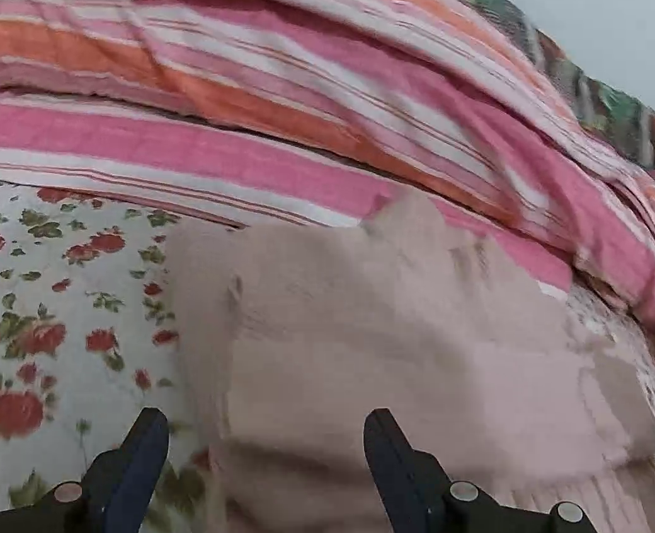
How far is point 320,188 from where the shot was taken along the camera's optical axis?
0.295 metres

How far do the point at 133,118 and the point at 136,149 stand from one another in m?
0.047

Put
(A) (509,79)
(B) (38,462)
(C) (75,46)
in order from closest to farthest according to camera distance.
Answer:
(B) (38,462) < (C) (75,46) < (A) (509,79)

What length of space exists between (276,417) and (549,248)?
1.331 ft

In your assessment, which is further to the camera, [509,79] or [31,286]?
[509,79]

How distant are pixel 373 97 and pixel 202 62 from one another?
0.133 meters

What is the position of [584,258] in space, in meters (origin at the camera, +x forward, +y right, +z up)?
(0.398, 0.315, 0.020)

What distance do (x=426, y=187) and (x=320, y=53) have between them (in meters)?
0.160

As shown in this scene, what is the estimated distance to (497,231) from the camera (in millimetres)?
375

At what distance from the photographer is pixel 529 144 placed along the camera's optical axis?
32.1 centimetres

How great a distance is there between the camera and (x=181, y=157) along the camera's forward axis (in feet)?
0.859

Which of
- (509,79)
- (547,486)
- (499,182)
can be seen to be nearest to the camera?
(547,486)

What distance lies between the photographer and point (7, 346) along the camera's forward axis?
116 mm

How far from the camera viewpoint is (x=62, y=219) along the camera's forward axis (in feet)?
0.611

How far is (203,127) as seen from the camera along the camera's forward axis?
298 mm

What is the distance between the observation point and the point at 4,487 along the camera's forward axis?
0.252ft

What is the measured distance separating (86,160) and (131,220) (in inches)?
2.83

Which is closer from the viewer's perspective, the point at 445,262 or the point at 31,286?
the point at 31,286

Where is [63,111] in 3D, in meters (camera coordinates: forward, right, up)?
(0.250, -0.211, 0.139)

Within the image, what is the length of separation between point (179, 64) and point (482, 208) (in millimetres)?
304

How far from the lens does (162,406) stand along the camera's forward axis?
13.1 cm

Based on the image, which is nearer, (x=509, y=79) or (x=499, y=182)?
(x=509, y=79)

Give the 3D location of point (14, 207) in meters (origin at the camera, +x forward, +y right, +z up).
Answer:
(0.176, -0.185, 0.043)
